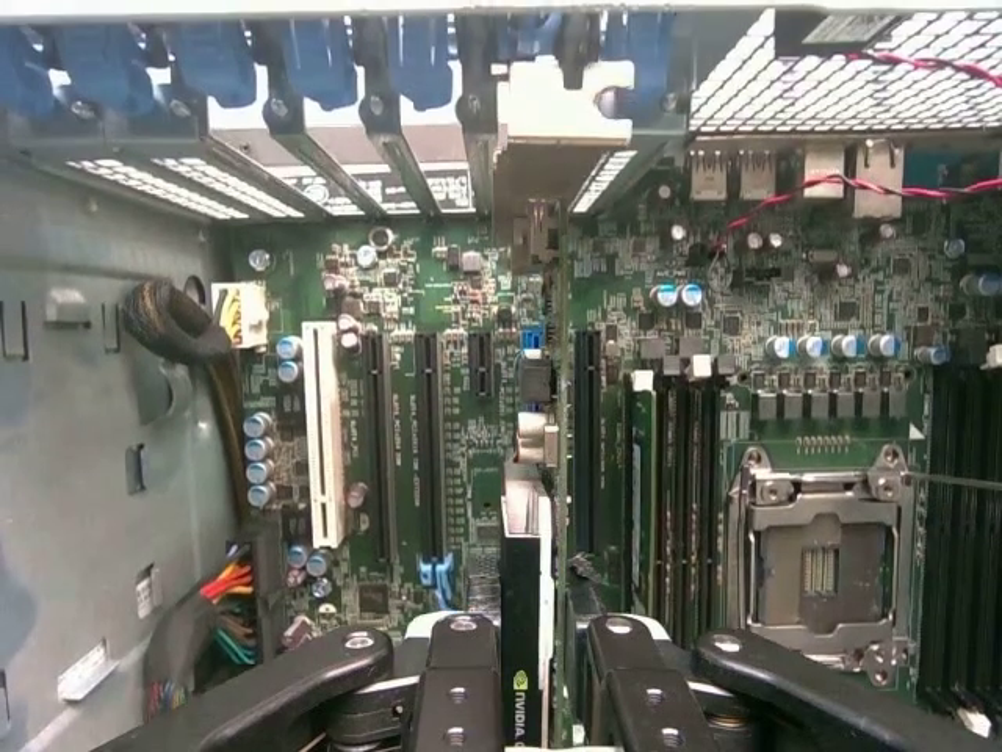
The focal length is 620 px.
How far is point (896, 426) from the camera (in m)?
0.245
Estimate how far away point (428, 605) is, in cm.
25.0
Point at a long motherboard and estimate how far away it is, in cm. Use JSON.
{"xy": [749, 368], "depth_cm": 24.2}
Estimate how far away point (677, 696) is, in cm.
8.2
